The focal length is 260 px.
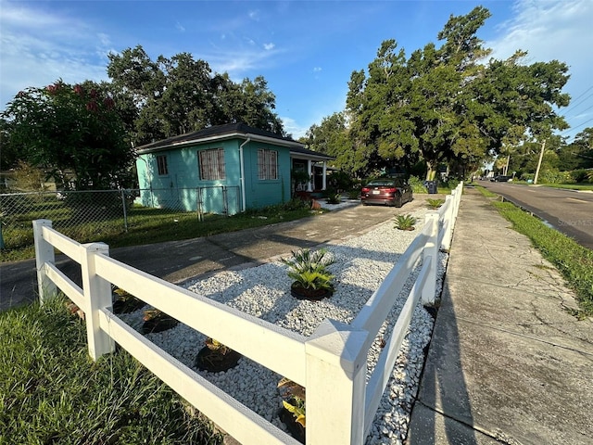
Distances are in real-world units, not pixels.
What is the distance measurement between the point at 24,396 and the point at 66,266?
3489 millimetres

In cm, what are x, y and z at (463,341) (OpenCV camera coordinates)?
(153, 109, 241)

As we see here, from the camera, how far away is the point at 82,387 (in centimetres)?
176

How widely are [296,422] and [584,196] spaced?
87.2 feet

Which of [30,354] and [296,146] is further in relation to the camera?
[296,146]

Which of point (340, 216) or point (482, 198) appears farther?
point (482, 198)

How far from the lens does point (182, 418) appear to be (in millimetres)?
1690

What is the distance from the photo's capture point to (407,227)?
298 inches

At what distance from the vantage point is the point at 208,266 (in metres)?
4.60

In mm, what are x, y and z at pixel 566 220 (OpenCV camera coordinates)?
(9387, -81, 9141)

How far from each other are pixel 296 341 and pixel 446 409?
155 centimetres

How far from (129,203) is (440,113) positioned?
20406 millimetres

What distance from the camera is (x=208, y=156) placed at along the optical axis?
11.1m

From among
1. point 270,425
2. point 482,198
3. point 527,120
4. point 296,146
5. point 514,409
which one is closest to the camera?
point 270,425

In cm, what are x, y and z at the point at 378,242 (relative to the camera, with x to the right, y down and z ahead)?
(194, 47, 623)

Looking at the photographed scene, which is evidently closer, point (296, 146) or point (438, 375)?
point (438, 375)

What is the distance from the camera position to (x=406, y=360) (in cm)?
224

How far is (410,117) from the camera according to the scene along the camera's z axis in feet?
64.6

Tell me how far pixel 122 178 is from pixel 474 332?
1009 cm

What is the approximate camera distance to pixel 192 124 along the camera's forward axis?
23969 millimetres

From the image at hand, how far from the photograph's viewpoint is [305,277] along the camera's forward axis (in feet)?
11.1

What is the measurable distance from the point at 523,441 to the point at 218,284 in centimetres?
339

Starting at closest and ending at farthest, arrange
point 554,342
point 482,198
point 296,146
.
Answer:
point 554,342 → point 296,146 → point 482,198
